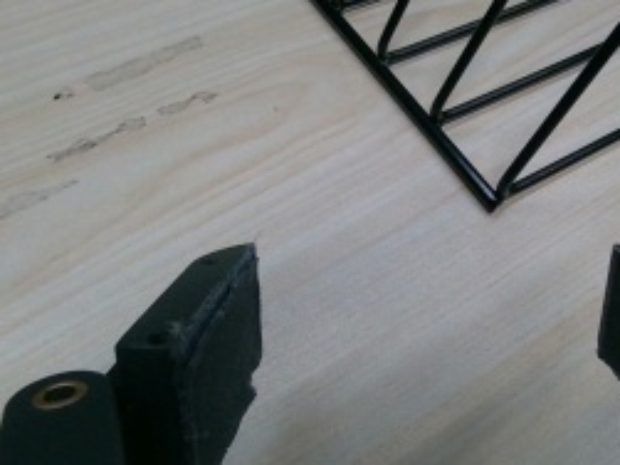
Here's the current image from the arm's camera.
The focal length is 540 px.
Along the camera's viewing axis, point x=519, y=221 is 0.148 meters out.
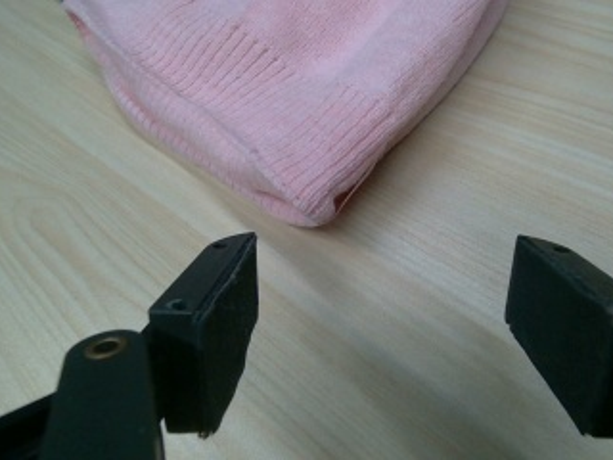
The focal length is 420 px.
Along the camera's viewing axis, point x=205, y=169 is 0.179 meters out.
